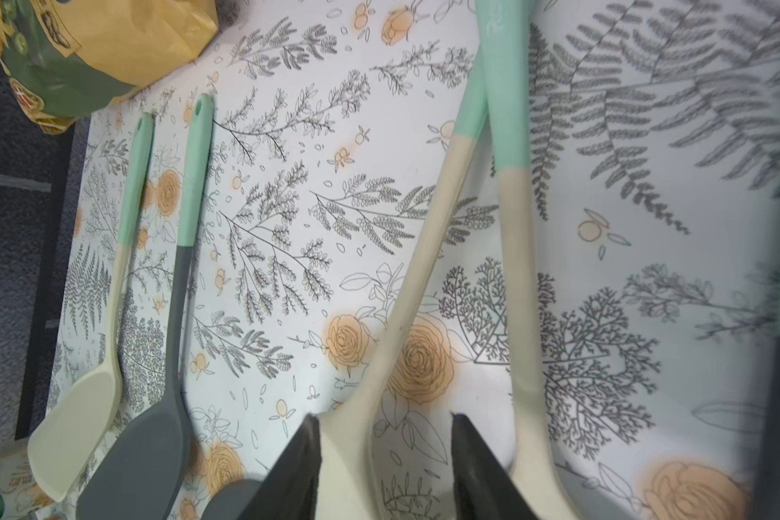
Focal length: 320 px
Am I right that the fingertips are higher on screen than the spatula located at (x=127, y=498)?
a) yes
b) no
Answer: a
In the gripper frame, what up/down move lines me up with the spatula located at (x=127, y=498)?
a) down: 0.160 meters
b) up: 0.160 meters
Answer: a
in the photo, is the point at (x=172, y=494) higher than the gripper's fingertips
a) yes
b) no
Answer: b
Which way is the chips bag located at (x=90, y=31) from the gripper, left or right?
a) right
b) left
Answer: b
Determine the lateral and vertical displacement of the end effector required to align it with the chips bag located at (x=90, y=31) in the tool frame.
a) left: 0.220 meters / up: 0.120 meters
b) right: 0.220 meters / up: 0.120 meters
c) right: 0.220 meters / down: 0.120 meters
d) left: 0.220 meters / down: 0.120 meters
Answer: a
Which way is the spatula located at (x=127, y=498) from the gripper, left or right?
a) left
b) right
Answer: a
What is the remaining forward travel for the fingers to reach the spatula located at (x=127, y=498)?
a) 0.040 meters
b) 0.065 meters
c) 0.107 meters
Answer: b
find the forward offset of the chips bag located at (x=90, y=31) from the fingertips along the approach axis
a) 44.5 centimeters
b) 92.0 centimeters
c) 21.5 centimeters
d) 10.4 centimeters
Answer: c
